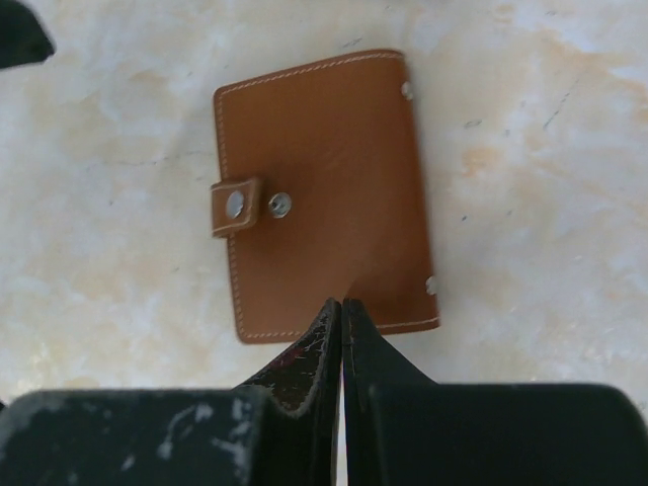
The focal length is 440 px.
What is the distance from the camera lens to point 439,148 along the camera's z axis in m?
0.169

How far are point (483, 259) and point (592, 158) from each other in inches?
2.11

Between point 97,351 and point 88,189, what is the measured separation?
0.078 m

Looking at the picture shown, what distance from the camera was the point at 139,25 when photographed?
0.215m

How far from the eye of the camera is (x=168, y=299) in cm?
20.4

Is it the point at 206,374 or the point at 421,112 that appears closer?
the point at 421,112

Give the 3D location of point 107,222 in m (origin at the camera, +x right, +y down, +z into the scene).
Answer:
(-0.103, -0.010, 0.216)

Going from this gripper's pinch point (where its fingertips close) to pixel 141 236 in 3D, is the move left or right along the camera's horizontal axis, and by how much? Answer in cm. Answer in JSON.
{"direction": "left", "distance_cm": 9.2}

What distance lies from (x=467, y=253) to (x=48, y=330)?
0.671ft

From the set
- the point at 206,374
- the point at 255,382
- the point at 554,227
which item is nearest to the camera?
the point at 255,382

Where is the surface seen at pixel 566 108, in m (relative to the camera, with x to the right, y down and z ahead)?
(0.090, -0.050, 0.155)

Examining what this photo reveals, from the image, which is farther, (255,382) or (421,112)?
(421,112)

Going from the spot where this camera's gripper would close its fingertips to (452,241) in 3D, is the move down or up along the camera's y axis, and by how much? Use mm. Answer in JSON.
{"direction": "up", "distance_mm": 22}

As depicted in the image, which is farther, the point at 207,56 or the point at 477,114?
the point at 207,56

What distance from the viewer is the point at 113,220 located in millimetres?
215

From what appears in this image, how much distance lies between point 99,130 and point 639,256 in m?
0.239

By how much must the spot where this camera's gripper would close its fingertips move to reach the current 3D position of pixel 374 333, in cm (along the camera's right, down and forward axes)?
(0.5, 0.1, -4.0)

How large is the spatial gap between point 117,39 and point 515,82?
0.607ft

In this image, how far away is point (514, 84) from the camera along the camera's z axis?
16.1cm

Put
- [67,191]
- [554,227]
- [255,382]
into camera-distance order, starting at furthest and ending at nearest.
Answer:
[67,191], [554,227], [255,382]

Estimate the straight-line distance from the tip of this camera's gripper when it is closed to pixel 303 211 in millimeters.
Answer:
41

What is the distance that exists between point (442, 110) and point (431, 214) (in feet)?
0.134

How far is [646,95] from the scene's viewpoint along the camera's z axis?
5.77 inches

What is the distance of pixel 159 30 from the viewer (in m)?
0.211

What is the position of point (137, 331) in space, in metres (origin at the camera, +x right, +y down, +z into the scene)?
(-0.086, 0.041, 0.209)

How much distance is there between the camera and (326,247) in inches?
6.50

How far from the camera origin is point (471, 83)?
0.166 metres
